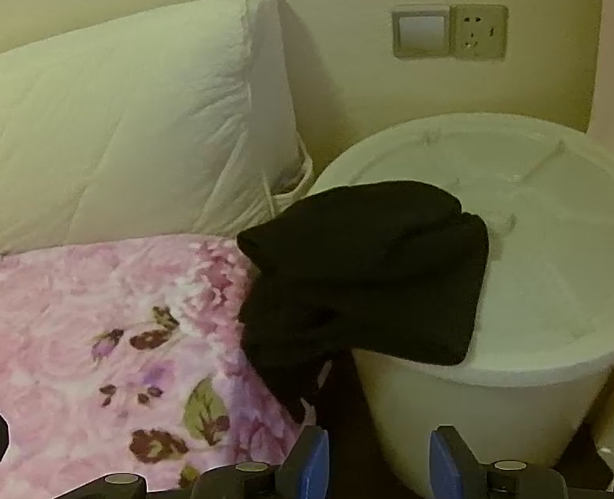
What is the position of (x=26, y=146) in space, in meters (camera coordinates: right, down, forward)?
(-0.403, -0.153, 0.773)

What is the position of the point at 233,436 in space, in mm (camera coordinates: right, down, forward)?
(-79, 193, 594)

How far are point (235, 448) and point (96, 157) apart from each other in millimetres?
434

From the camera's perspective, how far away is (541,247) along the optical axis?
67.9 centimetres

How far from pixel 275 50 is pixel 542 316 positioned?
515 millimetres

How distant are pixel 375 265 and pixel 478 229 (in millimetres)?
145

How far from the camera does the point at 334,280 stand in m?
0.596

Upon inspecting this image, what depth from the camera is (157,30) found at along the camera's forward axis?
0.746 m

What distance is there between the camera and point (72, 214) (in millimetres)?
806

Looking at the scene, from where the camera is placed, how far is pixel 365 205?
66.8cm

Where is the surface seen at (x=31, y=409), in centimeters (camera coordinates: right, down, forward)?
(-33.8, 18.5, 64.3)

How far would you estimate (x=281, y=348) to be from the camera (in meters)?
0.645

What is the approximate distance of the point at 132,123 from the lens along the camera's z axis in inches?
29.68

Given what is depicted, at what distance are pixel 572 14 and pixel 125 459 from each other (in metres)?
0.857

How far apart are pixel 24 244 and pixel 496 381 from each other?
703 mm

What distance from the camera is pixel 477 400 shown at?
25.45 inches

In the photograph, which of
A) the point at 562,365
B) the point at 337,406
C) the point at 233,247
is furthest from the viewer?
the point at 337,406

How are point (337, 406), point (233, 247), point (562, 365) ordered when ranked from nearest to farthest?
point (562, 365) < point (233, 247) < point (337, 406)

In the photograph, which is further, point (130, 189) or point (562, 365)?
point (130, 189)

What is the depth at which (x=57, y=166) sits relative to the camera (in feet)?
2.555

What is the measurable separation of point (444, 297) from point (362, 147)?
34.3 centimetres

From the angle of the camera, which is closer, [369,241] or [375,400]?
[369,241]
